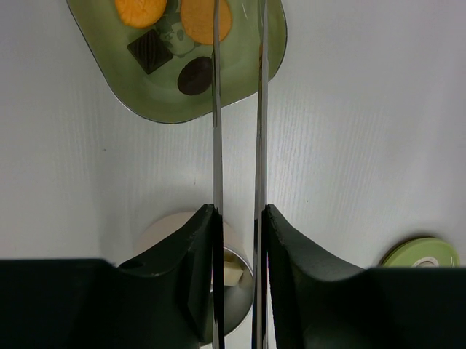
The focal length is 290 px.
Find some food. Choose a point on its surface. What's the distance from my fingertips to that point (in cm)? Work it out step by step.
Where the fingertips would meet: pixel (238, 211), depth ≈ 14.9 cm
Food: pixel (138, 14), depth ≈ 21.1 cm
Forward = object depth - fingertip depth = 21.1 - 14.9 = 6.2 cm
Right of the fingertips ≈ -7.5 cm
Down from the fingertips ≈ -14.0 cm
Total distance = sqrt(forward^2 + right^2 + down^2) = sqrt(6.2^2 + (-7.5)^2 + (-14.0)^2) = 17.0 cm
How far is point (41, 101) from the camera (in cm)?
23.5
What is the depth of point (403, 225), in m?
0.346
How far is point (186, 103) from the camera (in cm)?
23.5
